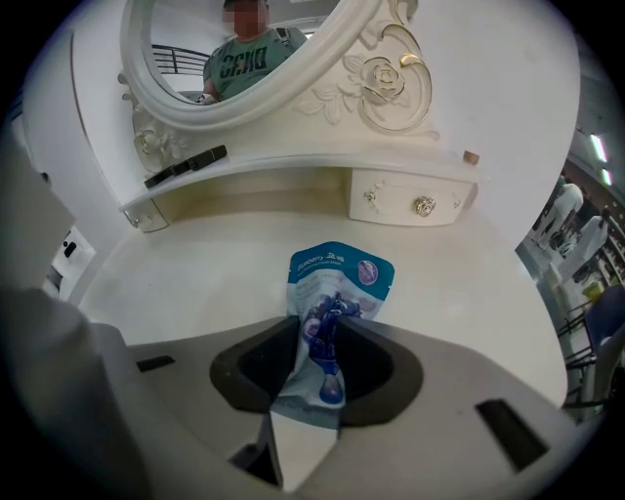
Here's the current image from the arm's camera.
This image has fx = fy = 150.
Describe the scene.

A gripper is closed around or close to a blue pouch on a white dressing table with a mirror and carved floral decoration. A person in a green shirt shows in the mirror. Off to the right is a room with ceiling lights, chairs and people in light clothing.

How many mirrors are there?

One mirror

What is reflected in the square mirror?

The mirror is rounded rather than square, and it reflects a person in a green shirt.

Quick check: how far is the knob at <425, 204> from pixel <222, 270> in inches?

10.1 in

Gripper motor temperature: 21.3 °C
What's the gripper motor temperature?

21.3 °C

